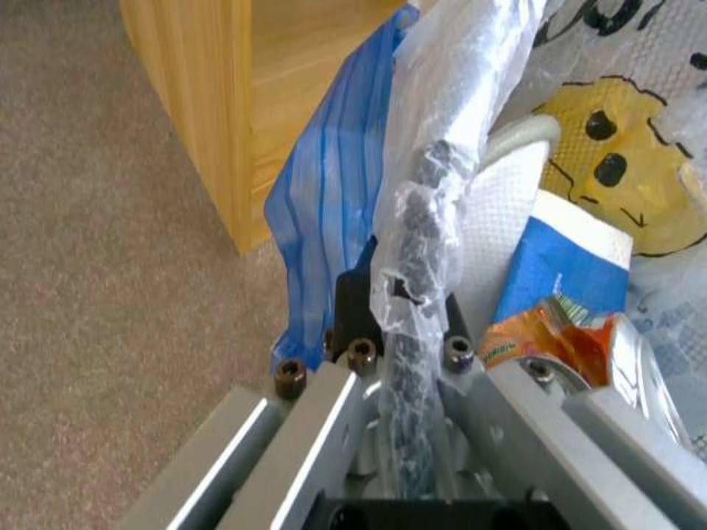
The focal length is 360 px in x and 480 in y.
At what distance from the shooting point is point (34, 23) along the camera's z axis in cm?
55.1

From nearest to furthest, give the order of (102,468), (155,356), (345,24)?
(102,468) → (155,356) → (345,24)

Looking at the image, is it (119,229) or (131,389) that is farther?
(119,229)

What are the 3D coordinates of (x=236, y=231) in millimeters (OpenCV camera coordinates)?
(-146, -31, 451)

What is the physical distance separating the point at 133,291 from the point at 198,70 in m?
0.21

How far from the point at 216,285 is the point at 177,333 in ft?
0.20

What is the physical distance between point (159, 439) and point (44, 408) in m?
0.11

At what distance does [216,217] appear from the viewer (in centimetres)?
48.8

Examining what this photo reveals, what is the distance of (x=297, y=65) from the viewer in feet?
1.67

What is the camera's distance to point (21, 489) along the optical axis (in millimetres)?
321

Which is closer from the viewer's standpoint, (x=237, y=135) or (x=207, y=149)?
(x=237, y=135)

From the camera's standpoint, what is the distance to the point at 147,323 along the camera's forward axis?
40.9cm

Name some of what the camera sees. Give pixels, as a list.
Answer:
- crinkly plastic bag (442, 132)

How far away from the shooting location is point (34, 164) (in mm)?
457

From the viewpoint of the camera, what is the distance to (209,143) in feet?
1.40

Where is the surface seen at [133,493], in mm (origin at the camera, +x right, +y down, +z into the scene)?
(-211, 165, 341)

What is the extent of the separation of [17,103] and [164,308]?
1.052 feet

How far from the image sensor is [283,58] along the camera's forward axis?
1.669ft
